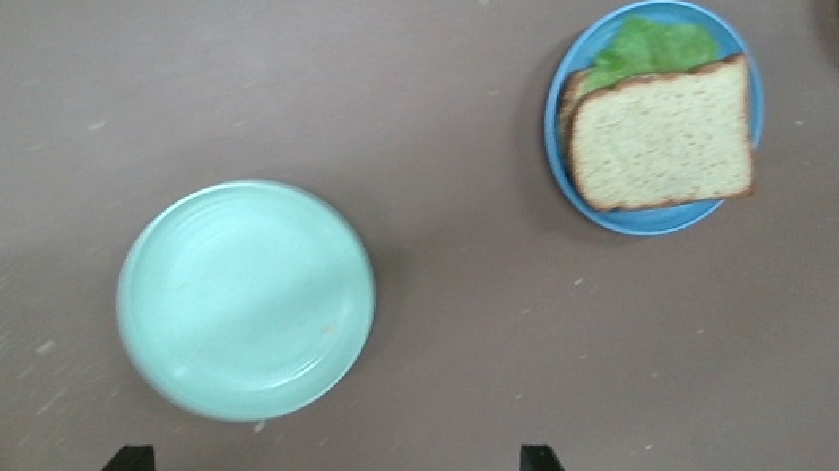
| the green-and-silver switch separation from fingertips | Not in frame. |
